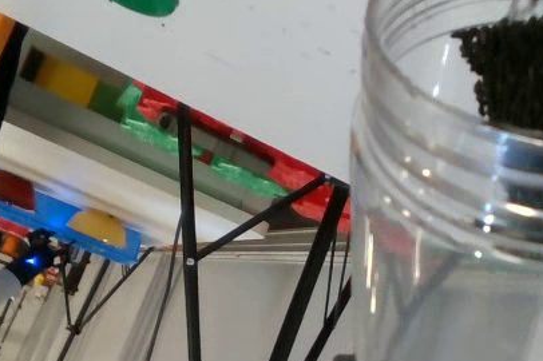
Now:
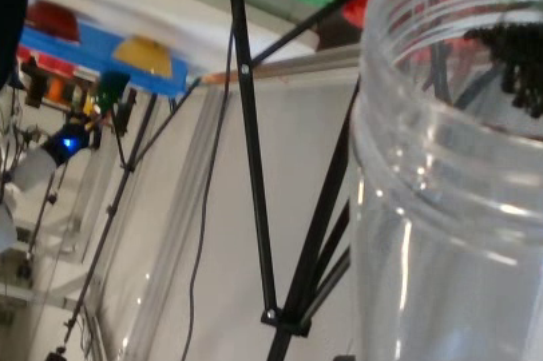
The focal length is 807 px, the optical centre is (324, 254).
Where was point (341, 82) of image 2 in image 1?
[291, 261]
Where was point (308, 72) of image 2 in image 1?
[258, 251]
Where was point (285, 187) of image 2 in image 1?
[231, 360]
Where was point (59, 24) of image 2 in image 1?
[16, 193]
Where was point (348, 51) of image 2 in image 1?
[297, 235]
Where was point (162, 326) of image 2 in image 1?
out of view
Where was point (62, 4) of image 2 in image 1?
[20, 175]
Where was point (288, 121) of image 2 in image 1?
[238, 293]
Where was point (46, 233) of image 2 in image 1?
out of view
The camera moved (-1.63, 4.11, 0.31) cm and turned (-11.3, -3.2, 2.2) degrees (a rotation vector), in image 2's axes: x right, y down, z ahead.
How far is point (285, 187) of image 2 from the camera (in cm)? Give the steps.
In image 1: (231, 360)
Lens distortion: small
Corrected for the turn = (231, 360) rotated by (11.3, 3.2, -2.2) degrees = (278, 203)
Parallax in y = 203 − 187 = 16 px
Pixels from centre = 203 − 254 = -51 px
Depth = (focal length × move down − pixels from centre × move ahead) / parallax = (807 × 4.11 − (-51) × 0.31) / 16 = (3316.77 − (-15.81)) / 16 = 3332.58 / 16 = 208.3 cm
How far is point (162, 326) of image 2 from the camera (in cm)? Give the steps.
In image 1: out of view, so can't triangulate
Estimated depth ≈ 316.8 cm
